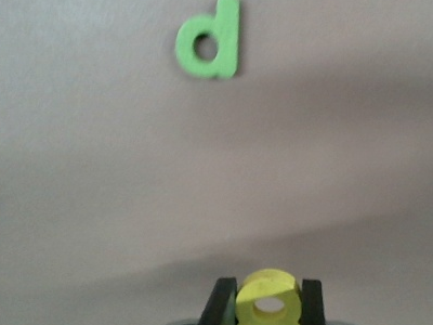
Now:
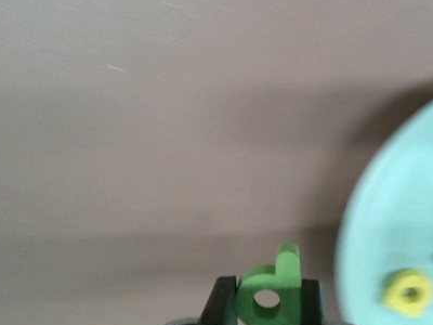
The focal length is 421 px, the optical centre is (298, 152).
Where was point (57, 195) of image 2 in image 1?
[281, 68]
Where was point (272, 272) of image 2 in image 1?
moved
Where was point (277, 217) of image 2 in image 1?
out of view
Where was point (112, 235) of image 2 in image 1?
[346, 110]
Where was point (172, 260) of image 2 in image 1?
[417, 131]
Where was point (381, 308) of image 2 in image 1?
out of view
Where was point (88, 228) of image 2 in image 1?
[319, 105]
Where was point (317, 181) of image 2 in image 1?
out of view
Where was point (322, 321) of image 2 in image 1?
on the gripper
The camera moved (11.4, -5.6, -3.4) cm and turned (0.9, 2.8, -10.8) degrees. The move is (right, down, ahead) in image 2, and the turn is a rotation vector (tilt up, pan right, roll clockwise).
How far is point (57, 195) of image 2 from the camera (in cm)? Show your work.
Same point in image 1: (281, 68)
Lens distortion: small
With the camera's turn undone = (281, 68) rotated by (-0.9, -2.8, 10.8) degrees = (276, 71)
Disparity in x = 276 - 57 = 219 px
Pixels from centre = 276 - 298 = -22 px
Depth = (focal length × move right - pixels from centre × move ahead) / disparity = (421 × 11.4 - (-22) × (-3.4)) / 219 = (4799.4 - 74.8) / 219 = 4724.6 / 219 = 21.6 cm
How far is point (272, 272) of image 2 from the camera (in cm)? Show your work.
Same point in image 1: it moved, so can't triangulate
Estimated depth ≈ 14.9 cm
